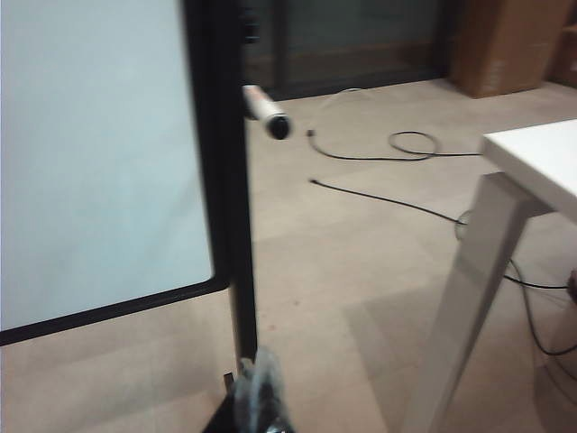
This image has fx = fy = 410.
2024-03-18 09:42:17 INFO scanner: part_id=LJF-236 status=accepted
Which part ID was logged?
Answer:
Part ID LJF-236
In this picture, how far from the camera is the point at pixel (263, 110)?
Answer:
Close to 265 millimeters.
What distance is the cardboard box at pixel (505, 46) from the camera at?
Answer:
It's about 2262 millimeters away.
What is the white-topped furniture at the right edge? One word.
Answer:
Table
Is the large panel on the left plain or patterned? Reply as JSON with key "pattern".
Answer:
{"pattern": "plain"}
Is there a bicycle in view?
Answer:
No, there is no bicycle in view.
